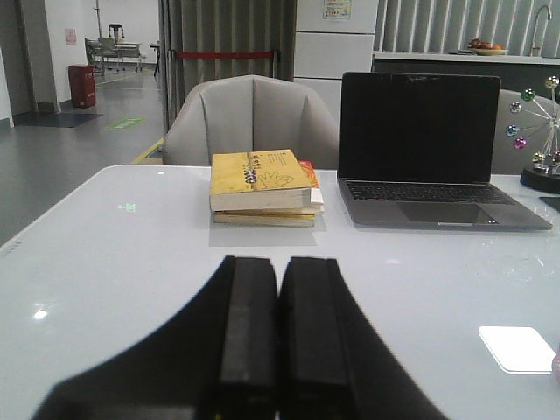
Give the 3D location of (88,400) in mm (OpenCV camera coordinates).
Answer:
(-26, 29, 59)

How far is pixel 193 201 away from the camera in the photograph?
0.726m

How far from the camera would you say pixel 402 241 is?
1.984 ft

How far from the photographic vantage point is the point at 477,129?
82.3cm

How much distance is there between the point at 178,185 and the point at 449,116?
52.5cm

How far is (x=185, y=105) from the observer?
3.734ft

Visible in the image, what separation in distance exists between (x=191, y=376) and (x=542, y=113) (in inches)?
39.08

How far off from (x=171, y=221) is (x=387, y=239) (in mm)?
318

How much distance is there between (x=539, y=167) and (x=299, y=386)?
0.958 m

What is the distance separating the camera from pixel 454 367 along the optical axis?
375mm

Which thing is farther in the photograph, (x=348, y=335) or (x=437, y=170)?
(x=437, y=170)

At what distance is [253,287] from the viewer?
0.330ft

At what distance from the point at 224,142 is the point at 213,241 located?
2.034ft

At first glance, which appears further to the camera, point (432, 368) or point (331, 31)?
point (331, 31)

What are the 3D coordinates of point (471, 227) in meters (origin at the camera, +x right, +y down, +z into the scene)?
(0.286, 0.056, 0.649)

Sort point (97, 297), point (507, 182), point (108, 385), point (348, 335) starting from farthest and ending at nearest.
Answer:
point (507, 182) > point (97, 297) > point (348, 335) > point (108, 385)

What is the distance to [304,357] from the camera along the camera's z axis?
0.075m

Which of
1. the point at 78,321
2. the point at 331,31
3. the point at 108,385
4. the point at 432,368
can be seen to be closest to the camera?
the point at 108,385

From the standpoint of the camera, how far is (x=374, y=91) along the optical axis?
803mm

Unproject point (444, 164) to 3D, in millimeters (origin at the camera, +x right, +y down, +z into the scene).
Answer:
(316, -51, 834)

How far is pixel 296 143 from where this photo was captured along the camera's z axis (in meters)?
1.202

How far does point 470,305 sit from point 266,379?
451mm

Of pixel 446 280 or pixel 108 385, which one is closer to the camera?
pixel 108 385
